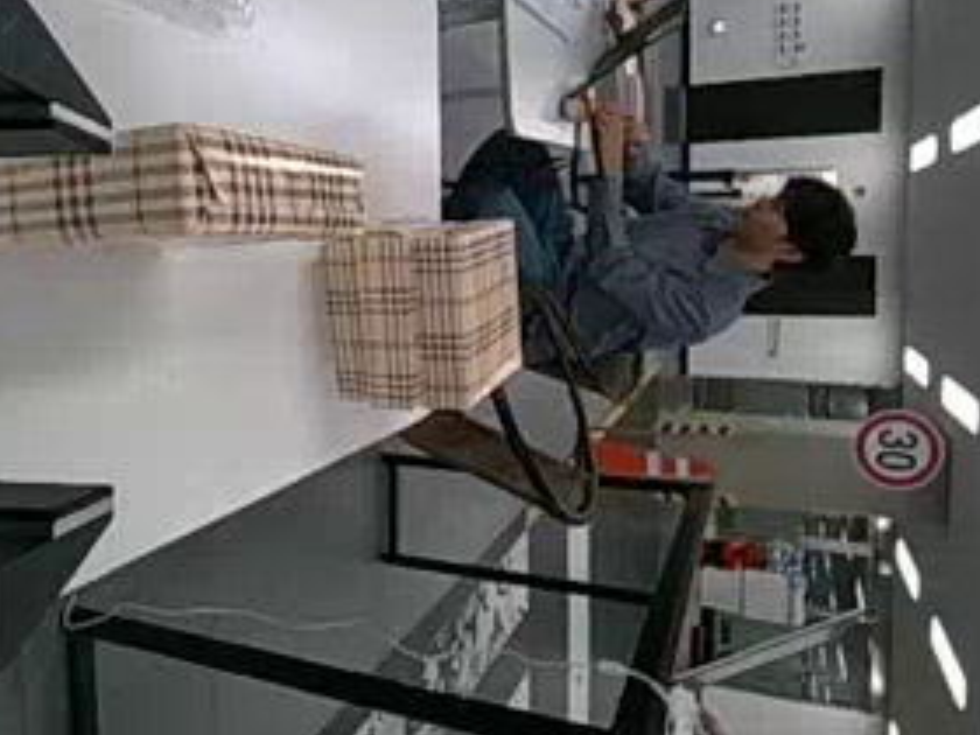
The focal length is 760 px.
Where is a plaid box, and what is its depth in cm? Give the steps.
Position in the image: (421, 278)
Opposite edges: (417, 224), (428, 406)
Size in pixels = sqrt((428 - 417)**2 + (406 - 224)**2) = 182 px
Real size ~ 11.0 cm
Distance = focal length * real size / size in pixels = 760 * 11.0 / 182 = 45.9 cm
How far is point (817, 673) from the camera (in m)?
10.422
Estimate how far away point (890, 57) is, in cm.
921.9
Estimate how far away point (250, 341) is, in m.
0.416
